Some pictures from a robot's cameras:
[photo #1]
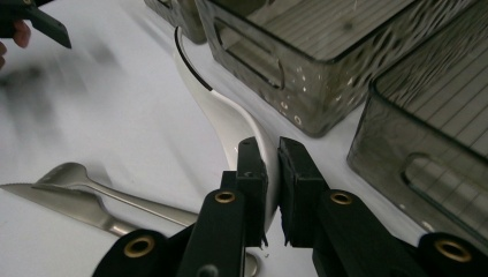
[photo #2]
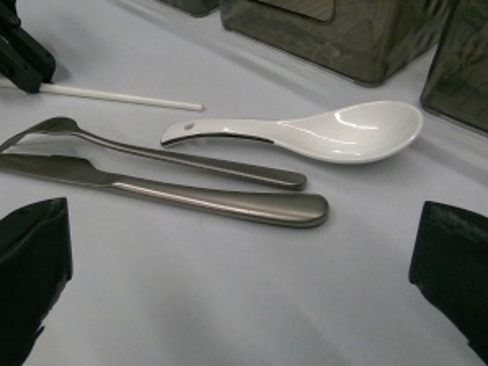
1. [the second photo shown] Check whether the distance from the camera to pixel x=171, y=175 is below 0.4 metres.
yes
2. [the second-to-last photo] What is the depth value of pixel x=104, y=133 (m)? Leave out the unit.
0.239
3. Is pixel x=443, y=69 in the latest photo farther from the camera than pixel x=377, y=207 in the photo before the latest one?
yes
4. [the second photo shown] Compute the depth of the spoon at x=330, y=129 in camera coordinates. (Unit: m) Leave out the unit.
0.188
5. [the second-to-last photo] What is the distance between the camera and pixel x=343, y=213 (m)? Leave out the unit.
0.063
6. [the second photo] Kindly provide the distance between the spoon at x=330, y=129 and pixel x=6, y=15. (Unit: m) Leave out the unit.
0.250
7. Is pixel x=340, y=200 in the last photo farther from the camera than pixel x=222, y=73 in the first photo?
no
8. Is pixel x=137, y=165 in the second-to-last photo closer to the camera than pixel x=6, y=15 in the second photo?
yes
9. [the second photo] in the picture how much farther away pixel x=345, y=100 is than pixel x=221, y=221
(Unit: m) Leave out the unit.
0.053
